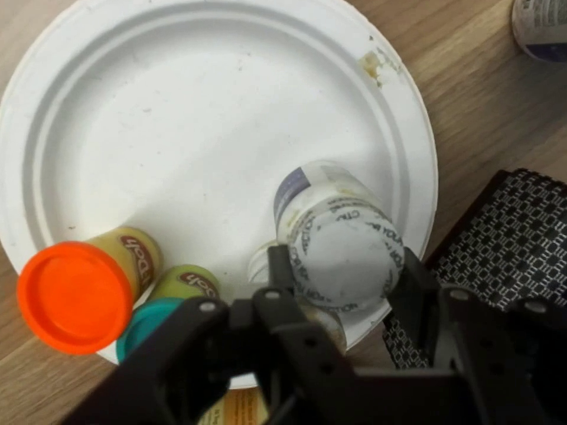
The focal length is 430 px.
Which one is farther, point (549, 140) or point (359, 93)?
point (549, 140)

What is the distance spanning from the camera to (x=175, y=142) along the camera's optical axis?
0.218 metres

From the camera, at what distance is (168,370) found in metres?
0.092

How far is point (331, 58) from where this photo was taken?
0.199 meters

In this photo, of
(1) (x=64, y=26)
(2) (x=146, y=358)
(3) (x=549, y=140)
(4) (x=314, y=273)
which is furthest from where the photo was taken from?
(3) (x=549, y=140)

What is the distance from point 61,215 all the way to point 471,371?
20.4cm

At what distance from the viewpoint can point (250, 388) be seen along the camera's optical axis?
0.862 ft

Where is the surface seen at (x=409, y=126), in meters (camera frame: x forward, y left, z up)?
(0.205, -0.058, 0.040)

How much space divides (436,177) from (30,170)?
0.644 ft

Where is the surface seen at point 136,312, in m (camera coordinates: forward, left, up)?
(0.190, 0.065, -0.045)

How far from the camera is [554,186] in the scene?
0.195 m

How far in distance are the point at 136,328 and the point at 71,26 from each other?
0.439 feet

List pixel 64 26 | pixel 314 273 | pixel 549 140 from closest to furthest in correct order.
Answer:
pixel 314 273 < pixel 64 26 < pixel 549 140

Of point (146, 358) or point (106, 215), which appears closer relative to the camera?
point (146, 358)

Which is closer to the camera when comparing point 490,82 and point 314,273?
point 314,273

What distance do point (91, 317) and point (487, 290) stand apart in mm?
175

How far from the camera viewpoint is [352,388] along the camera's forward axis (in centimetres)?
8.2

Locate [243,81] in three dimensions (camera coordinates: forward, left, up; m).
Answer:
(0.210, 0.020, 0.064)

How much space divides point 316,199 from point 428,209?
3.30 inches

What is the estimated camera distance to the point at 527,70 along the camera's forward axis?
0.219 meters

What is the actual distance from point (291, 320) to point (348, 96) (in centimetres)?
13.3

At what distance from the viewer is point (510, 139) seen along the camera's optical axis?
0.756 feet

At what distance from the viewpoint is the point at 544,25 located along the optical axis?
0.190 metres
